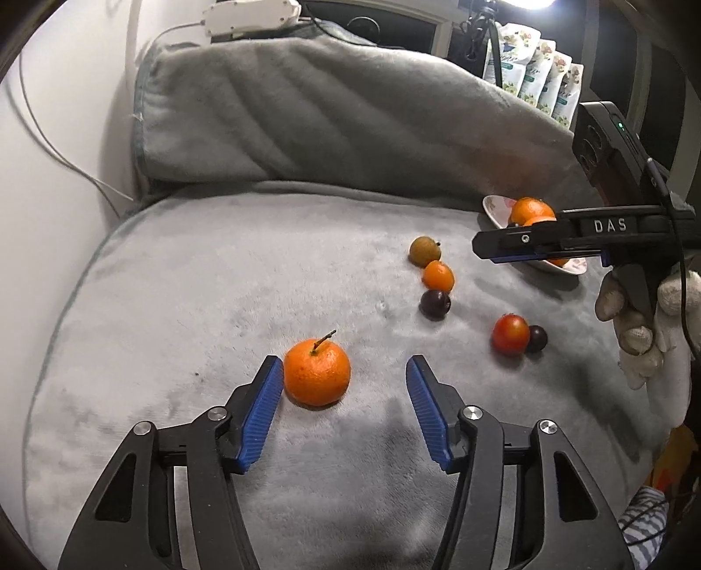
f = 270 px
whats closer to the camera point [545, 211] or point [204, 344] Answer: Looks like point [204, 344].
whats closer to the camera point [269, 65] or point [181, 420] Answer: Looks like point [181, 420].
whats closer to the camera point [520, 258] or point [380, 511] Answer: Looks like point [380, 511].
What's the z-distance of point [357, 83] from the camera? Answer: It's roughly 8.6 in from the lens.
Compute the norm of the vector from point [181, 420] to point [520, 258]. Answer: Roughly 8.9 in in a straight line.
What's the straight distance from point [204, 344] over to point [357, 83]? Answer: They're about 10.9 in apart.
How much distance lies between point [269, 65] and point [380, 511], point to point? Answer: approx 14.4 in
